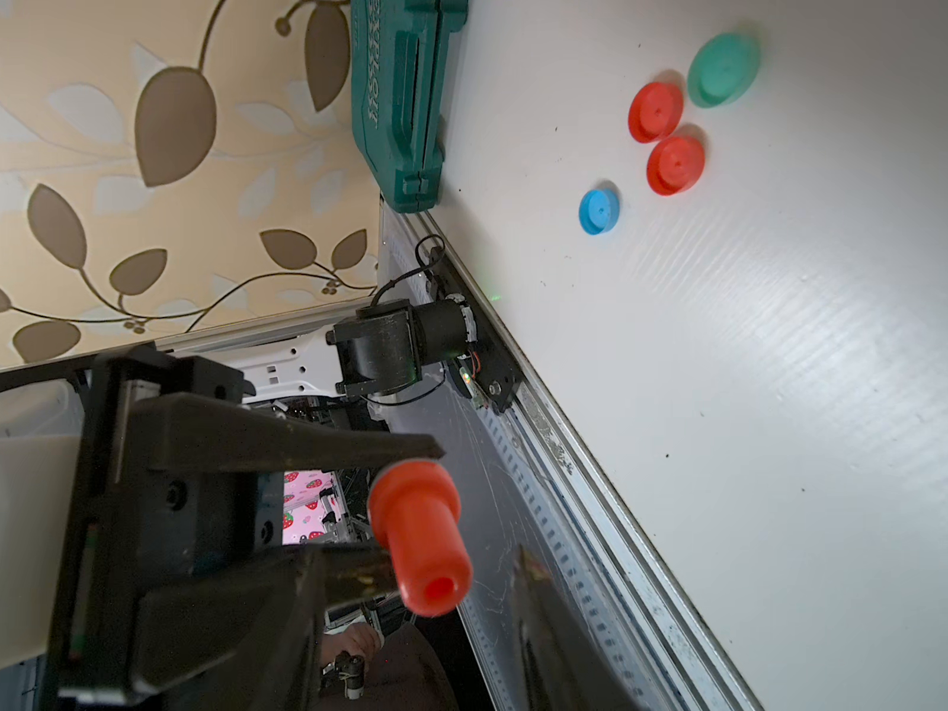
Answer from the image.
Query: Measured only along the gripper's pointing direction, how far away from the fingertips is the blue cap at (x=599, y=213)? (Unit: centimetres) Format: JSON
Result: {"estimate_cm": 19}
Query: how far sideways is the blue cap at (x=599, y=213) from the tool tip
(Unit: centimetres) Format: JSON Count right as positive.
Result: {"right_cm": 11}
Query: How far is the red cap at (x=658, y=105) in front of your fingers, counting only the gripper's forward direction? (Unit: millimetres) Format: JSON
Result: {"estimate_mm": 164}
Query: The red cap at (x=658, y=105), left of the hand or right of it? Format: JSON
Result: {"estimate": "right"}
